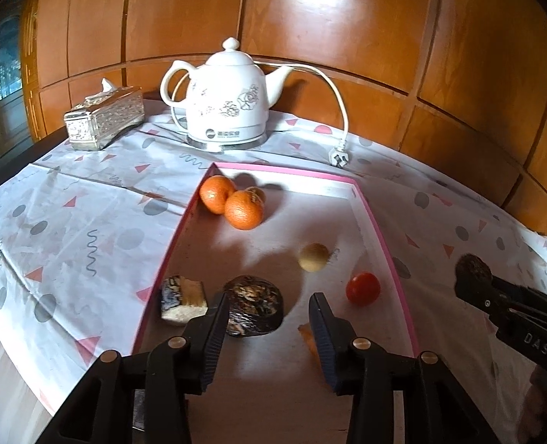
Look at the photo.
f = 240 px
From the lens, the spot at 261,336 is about 6 inches away.
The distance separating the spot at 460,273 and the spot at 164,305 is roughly 9 inches.
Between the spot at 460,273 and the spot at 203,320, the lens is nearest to the spot at 203,320.
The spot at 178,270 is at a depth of 7 inches.
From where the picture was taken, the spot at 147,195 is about 10 inches away.
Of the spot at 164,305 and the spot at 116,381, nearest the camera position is the spot at 116,381.
